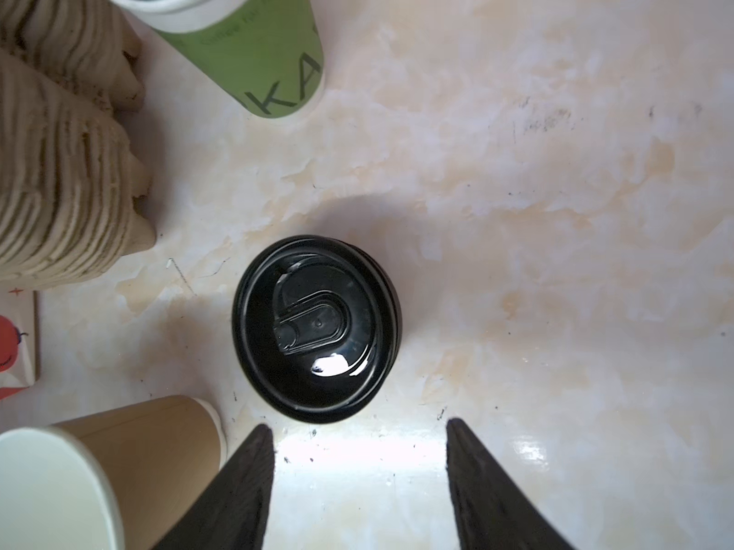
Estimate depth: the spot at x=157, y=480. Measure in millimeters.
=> 145
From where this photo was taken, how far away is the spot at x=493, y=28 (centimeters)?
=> 19.9
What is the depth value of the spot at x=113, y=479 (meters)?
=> 0.127
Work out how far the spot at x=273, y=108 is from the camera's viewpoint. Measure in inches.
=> 7.6
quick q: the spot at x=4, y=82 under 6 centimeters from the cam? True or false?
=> false
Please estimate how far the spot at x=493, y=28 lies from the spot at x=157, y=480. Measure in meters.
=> 0.306
